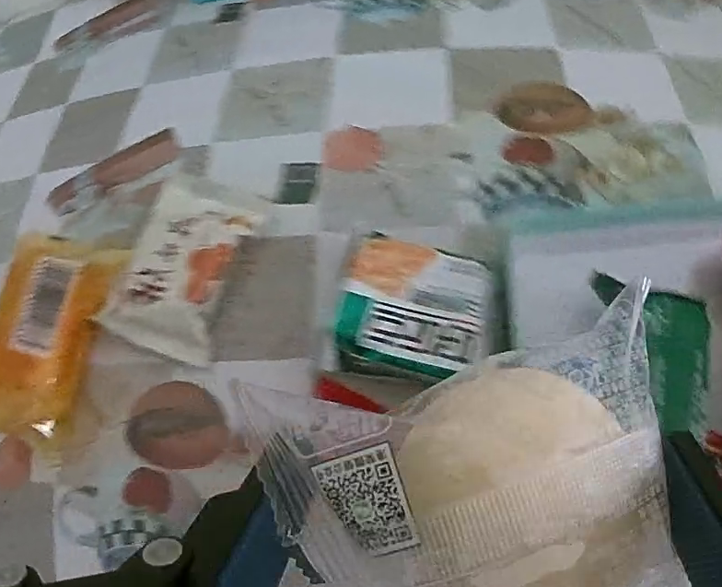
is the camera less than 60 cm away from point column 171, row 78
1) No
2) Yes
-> 2
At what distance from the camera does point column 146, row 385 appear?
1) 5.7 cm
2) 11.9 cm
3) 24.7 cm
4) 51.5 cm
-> 3
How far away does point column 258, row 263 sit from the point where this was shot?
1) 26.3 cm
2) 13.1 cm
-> 1
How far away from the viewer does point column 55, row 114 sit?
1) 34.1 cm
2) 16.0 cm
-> 1
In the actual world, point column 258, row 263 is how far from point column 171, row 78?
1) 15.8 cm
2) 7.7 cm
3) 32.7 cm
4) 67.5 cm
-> 1
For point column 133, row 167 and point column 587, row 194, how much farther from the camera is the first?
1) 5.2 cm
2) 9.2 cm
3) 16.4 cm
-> 1
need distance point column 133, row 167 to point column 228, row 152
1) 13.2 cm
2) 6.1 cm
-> 2
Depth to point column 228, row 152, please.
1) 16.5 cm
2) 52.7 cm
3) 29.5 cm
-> 3
